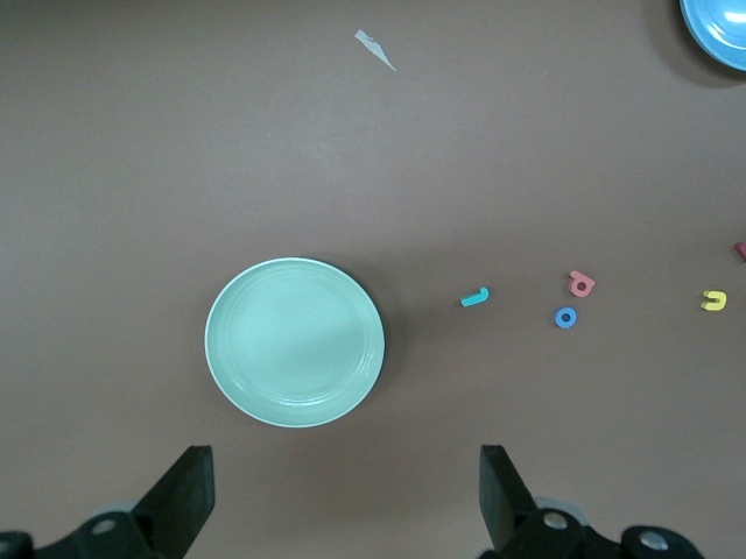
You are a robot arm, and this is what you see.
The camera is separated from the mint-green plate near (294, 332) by 51.8 cm.
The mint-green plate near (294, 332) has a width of 19.6 cm.
